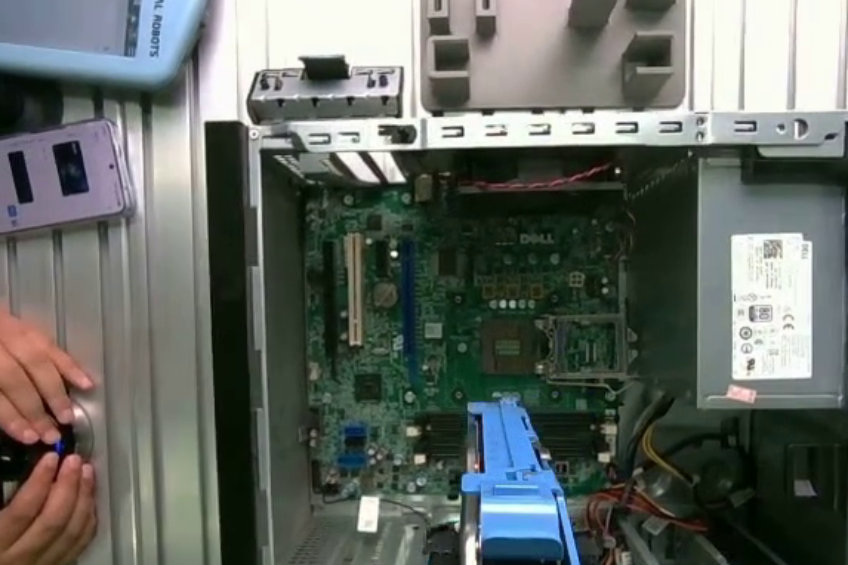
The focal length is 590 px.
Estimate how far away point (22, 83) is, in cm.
46.6
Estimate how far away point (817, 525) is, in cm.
35.9
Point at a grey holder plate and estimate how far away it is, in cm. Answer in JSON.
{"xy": [500, 49], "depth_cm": 45.6}
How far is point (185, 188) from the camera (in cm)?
47.7
